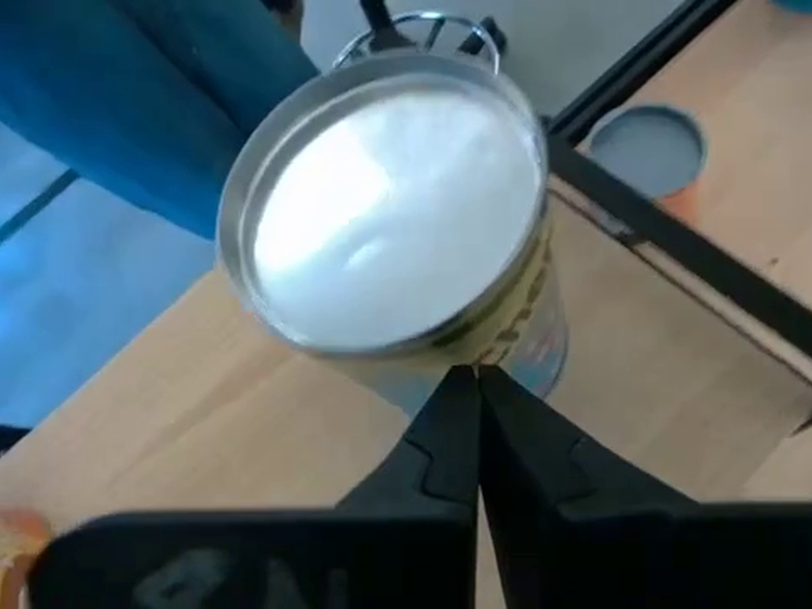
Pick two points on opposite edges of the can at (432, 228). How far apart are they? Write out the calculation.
Actual size ≈ 6.7 cm
Endpoints: (219, 253), (548, 216)
Size in pixels = √((548 − 219)² + (253 − 216)²) = 331 px
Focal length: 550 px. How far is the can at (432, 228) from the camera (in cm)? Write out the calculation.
Depth = focal length × actual size / size in pixels = 550 × 6.7 / 331 = 11.1 cm
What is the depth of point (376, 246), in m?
0.105
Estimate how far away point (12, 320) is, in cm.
163.3
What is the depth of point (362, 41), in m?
1.368
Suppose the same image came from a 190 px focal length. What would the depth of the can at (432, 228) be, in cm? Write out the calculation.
Depth = focal length × actual size / size in pixels = 190 × 6.7 / 331 = 3.8 cm
